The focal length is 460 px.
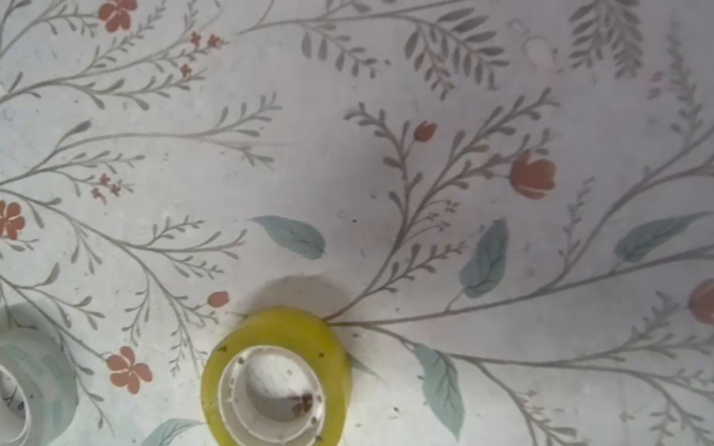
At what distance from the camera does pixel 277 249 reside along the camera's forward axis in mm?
156

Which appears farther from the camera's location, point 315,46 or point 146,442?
point 146,442

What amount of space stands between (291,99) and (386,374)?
3.58 inches

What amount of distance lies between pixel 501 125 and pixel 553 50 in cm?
2.2

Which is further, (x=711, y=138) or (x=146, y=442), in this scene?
(x=146, y=442)

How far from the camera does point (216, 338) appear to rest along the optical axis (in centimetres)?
16.2

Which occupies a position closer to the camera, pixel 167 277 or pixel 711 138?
pixel 711 138

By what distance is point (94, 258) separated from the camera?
164 mm

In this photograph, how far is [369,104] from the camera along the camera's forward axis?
147 mm

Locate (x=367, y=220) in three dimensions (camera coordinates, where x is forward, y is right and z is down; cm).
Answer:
(15.2, 0.2, 0.0)

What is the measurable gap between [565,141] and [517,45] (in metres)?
0.029

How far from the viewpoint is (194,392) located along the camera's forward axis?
0.165 m

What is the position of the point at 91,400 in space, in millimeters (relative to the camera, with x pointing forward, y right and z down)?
(170, -108, 67)

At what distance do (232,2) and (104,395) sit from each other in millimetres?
147

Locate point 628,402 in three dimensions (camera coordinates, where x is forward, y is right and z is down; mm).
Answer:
(152, 79, 50)

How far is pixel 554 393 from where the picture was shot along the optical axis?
0.153 m

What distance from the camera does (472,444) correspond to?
157 millimetres

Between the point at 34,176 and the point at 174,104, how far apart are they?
0.066m

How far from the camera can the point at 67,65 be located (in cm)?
15.6

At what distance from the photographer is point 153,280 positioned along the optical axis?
0.162 metres

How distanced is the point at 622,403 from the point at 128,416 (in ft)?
0.560
